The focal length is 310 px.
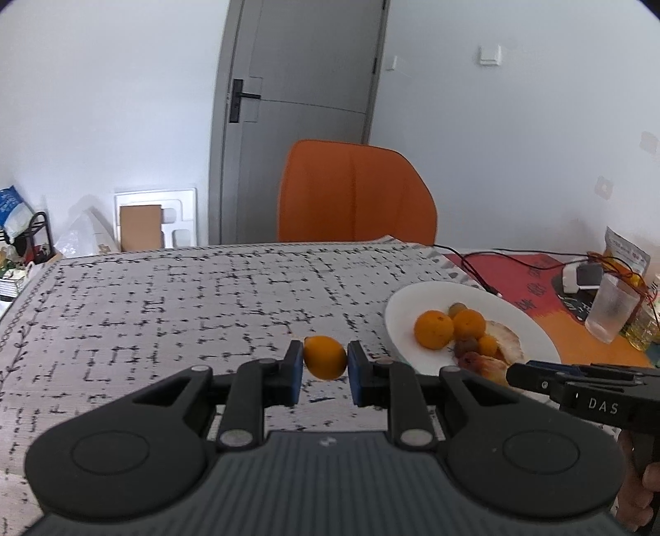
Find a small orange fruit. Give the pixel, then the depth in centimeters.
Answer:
[325,357], 13.1 centimeters

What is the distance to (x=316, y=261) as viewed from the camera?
0.447 meters

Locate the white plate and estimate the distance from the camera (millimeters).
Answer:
(406,307), 322 millimeters

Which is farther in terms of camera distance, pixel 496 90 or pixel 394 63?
pixel 394 63

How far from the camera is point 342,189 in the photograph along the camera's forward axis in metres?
0.767

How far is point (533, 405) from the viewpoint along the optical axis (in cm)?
6.3

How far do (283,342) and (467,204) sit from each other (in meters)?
1.019

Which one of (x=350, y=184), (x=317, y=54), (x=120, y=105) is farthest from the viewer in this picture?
(x=317, y=54)

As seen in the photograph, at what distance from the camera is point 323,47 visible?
51.66 inches

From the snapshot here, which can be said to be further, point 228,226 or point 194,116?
point 228,226

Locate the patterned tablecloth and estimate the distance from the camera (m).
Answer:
[173, 313], 0.294 m

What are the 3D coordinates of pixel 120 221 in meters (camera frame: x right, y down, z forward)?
(-1.086, -0.285, 1.323)

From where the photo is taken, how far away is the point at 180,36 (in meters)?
1.035

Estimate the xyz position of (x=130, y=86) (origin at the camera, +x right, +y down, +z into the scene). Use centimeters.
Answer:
(-98.2, -94.1, 106.9)

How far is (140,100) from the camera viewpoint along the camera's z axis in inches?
44.54

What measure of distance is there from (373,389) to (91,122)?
1.760 metres

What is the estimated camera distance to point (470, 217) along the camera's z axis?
105.6cm

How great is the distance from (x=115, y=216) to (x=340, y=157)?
1277 mm

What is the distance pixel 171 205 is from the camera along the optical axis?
144.2 centimetres

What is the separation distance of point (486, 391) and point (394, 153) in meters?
0.856
